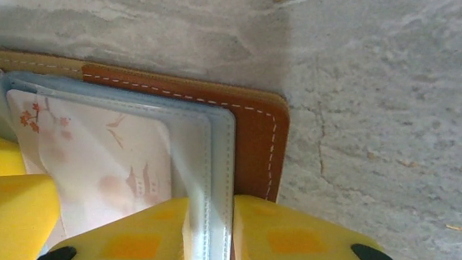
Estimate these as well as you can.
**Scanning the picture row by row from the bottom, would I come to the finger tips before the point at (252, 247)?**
No.

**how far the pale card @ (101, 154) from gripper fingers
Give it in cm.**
I estimate 3.6 cm.

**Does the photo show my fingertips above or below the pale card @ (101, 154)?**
In the photo, the fingertips are below the pale card @ (101, 154).

